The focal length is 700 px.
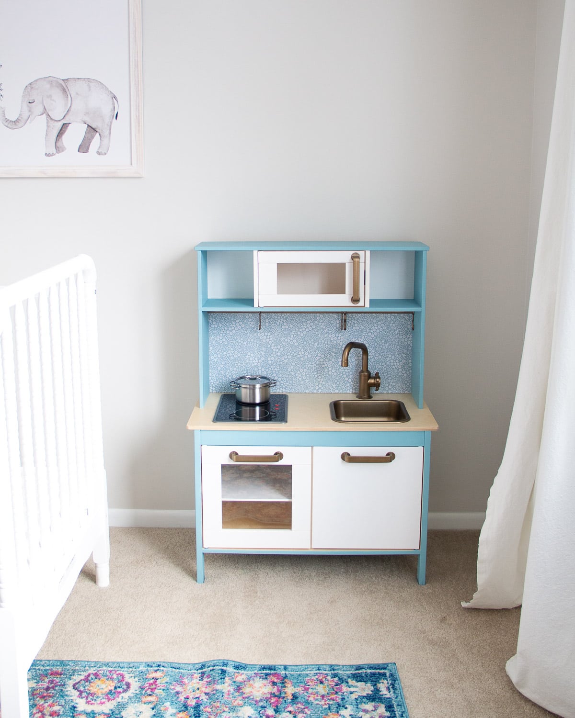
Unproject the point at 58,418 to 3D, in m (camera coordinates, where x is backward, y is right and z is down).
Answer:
(-2.05, -0.67, 0.17)

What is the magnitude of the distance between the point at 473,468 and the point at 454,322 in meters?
0.63

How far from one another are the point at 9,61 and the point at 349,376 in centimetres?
178

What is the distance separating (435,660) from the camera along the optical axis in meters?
2.15

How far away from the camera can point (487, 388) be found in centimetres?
288

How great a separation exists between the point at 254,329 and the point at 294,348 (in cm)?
18

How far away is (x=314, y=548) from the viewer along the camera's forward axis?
2557 mm

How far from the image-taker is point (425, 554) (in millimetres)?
2545

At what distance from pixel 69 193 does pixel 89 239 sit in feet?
0.64

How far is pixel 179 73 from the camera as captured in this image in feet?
8.76

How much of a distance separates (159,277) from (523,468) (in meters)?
1.56

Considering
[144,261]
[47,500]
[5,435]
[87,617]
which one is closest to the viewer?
[5,435]

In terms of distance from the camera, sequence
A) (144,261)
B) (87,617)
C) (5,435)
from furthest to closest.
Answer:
(144,261) > (87,617) > (5,435)

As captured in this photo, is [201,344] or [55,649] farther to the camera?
[201,344]

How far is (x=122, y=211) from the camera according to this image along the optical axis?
2.78 meters

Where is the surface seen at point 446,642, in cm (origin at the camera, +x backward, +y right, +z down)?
(-223, 51, 90)

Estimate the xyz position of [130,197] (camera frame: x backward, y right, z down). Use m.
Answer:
(-2.76, -0.62, -0.64)

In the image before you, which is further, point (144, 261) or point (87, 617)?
point (144, 261)

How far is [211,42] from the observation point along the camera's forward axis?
2648 mm

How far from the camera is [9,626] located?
5.44 feet

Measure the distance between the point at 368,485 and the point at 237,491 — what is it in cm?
47

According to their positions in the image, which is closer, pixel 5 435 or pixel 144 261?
pixel 5 435

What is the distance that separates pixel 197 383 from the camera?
9.61 ft
